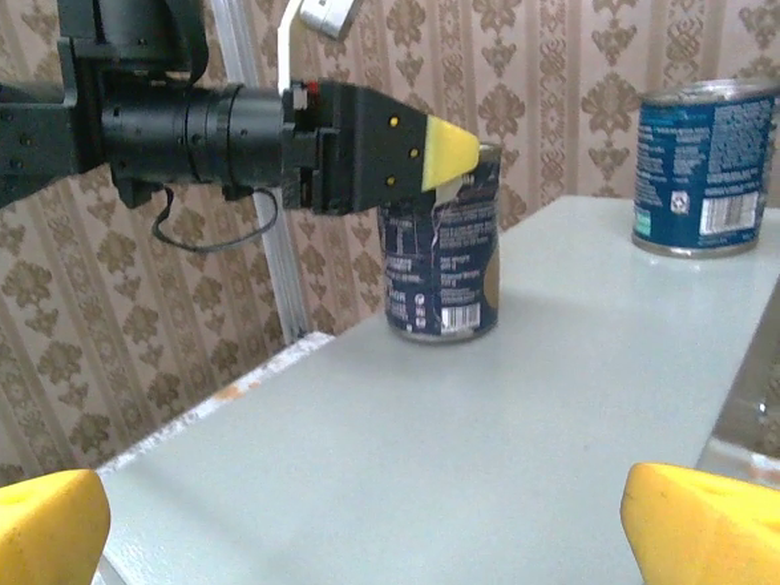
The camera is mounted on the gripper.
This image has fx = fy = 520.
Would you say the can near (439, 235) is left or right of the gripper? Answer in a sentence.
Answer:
It's right for the can near (439, 235).
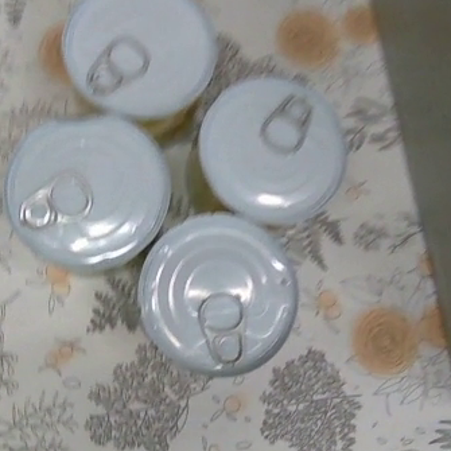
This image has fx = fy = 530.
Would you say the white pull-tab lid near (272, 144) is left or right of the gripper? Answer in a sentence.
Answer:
It's right for the white pull-tab lid near (272, 144).
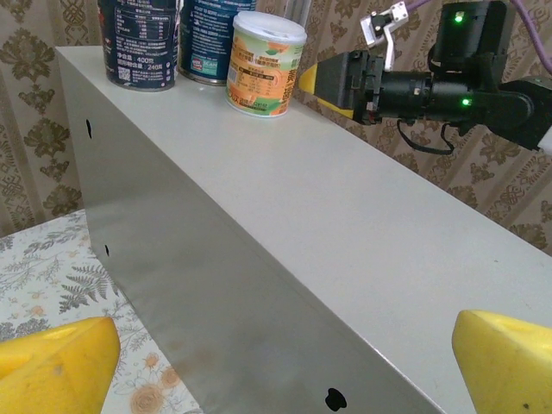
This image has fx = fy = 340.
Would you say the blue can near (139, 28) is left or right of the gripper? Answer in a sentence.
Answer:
It's left for the blue can near (139, 28).
